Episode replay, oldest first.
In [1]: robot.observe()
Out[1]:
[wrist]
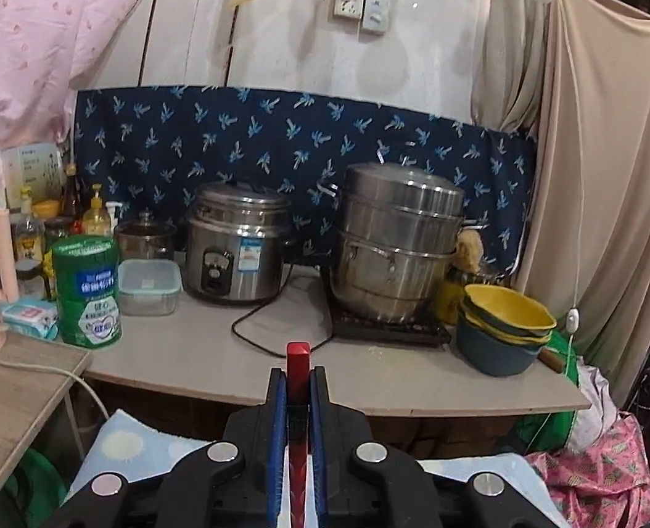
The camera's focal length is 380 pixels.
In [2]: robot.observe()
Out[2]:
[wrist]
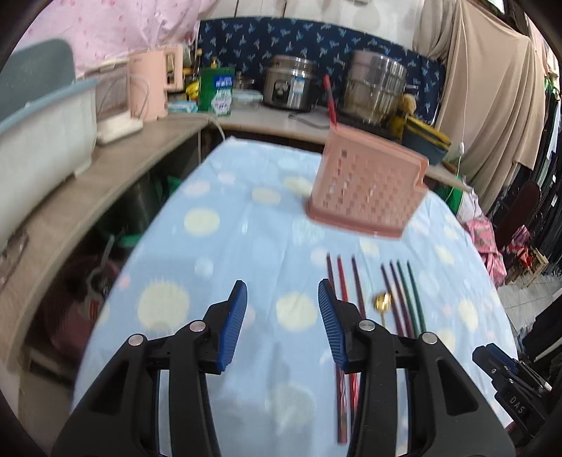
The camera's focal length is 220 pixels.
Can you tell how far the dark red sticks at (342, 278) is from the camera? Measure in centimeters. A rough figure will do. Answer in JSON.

{"estimate_cm": 27}

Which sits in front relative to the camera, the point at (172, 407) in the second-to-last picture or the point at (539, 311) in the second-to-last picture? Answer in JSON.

{"estimate": "point at (172, 407) in the second-to-last picture"}

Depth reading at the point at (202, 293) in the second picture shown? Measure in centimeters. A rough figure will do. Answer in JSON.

{"estimate_cm": 22}

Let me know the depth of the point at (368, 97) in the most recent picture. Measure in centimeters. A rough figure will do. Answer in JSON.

{"estimate_cm": 70}

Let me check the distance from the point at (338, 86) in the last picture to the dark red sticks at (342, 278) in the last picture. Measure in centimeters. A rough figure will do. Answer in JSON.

{"estimate_cm": 114}

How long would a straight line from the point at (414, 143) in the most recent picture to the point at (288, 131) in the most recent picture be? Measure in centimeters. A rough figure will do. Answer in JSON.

{"estimate_cm": 53}

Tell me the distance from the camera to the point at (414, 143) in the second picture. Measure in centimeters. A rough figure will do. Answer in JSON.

{"estimate_cm": 72}

